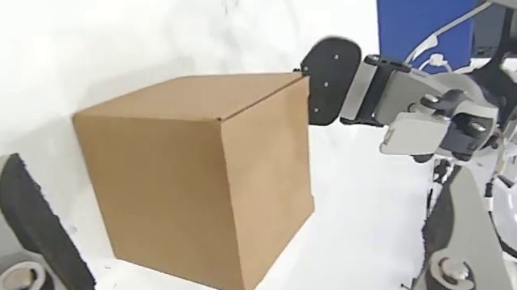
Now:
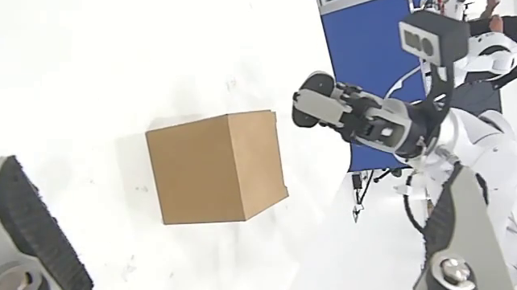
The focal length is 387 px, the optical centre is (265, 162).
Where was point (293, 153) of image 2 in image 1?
hidden
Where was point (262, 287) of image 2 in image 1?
[262, 282]
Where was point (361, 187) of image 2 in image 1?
hidden
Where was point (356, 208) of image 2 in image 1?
hidden
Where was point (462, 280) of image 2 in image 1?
on the gripper
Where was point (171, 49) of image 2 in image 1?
out of view
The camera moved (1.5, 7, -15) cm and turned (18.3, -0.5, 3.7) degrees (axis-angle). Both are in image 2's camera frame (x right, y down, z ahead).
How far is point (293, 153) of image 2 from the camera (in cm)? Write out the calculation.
Match in image 1: hidden, so can't triangulate
Depth ≈ 58.3 cm
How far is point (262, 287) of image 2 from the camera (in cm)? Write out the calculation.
Match in image 1: (262, 282)
Lens distortion: small
With the camera's turn undone = (262, 282) rotated by (-18.3, 0.5, -3.7) degrees = (279, 438)
Shift in y = 438 - 287 = 151 px
Pixels from centre = 438 - 162 = 276 px
Depth = (focal length × move down - pixels from centre × move ahead) / shift = (387 × 7 - 276 × (-15)) / 151 = (2709 - (-4140)) / 151 = 6849 / 151 = 45.4 cm
